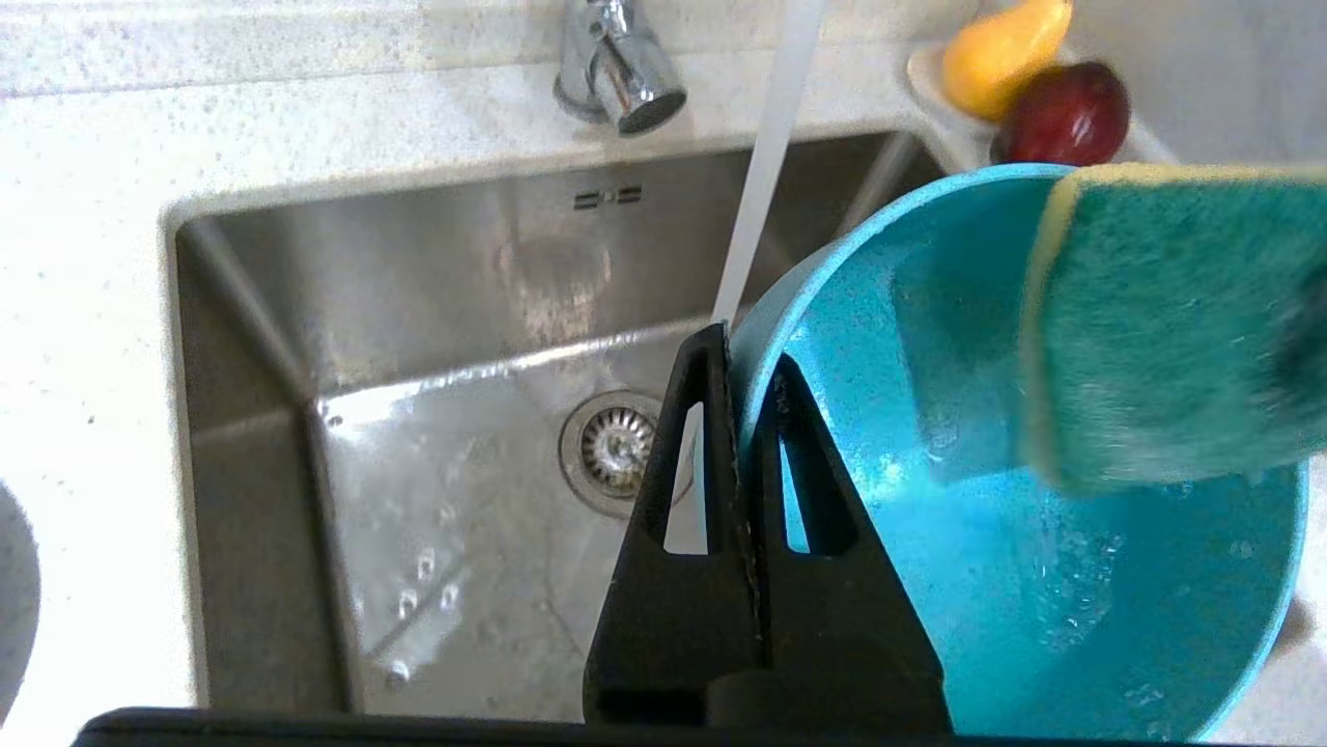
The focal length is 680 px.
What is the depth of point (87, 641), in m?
0.25
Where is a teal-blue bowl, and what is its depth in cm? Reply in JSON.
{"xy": [1037, 581], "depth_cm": 16.9}
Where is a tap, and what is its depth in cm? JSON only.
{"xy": [616, 63], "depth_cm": 36.2}
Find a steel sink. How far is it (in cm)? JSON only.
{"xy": [414, 289], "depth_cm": 45.8}
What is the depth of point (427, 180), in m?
0.39
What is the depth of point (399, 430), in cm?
54.2
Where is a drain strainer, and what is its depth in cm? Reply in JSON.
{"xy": [612, 445], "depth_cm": 57.4}
